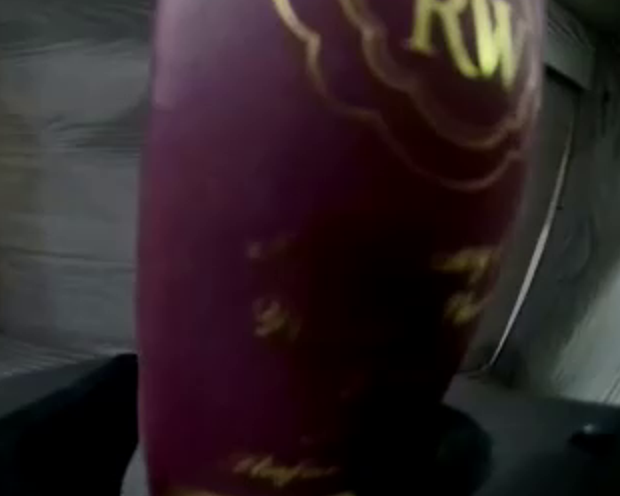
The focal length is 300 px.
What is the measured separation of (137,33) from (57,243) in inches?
5.70

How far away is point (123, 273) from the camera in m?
0.175

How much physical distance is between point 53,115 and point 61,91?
1.6cm

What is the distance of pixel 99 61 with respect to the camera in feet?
0.405

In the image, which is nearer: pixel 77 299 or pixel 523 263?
pixel 77 299

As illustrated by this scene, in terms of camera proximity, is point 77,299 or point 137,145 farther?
point 77,299

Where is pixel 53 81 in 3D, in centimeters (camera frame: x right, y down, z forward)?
(-14.7, -9.7, 11.9)

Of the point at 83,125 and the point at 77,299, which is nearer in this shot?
the point at 83,125

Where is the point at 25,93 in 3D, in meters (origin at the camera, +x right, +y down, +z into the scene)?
(-0.168, -0.091, 0.115)

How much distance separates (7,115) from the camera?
0.380 feet

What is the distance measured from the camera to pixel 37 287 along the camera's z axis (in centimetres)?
16.2

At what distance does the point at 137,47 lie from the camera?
0.417 ft

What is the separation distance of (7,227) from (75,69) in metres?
0.119

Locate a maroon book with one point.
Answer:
(345, 161)

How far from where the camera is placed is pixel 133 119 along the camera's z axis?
14.2 cm

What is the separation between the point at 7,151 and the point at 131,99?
9.4 cm

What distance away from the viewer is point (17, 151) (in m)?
0.127

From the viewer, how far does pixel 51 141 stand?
132 mm
